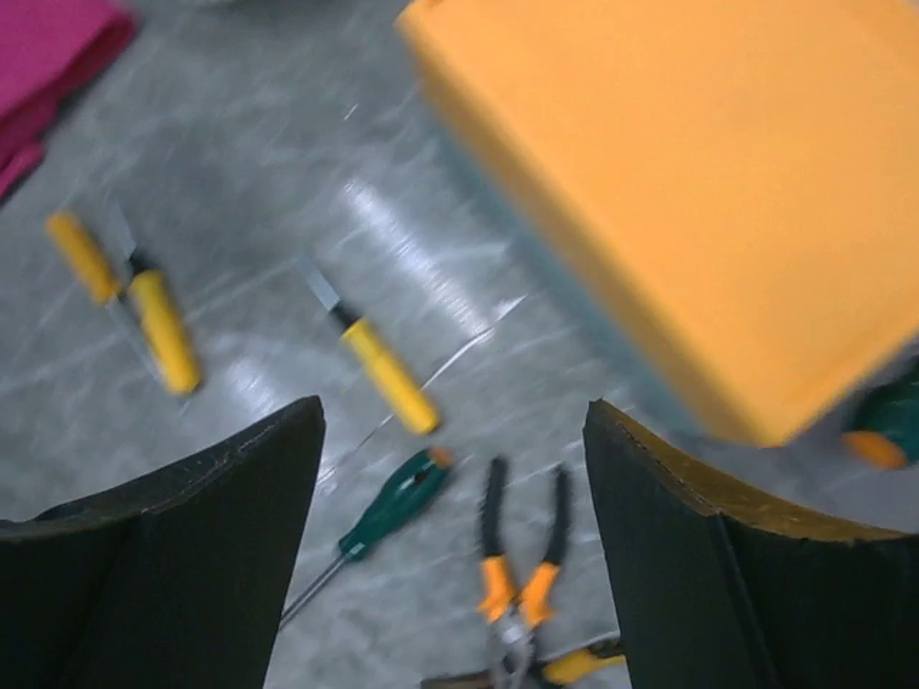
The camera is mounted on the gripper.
1. How big is the sideways gap from the hand to the green screwdriver, and which way?
left by 0.03 m
2. Along the approach vector, what's the offset from the TCP to the yellow handle at (412, 408)?
0.11 m
3. How far across, left or right, is the pliers at (511, 613) from the jaws?
right by 0.03 m
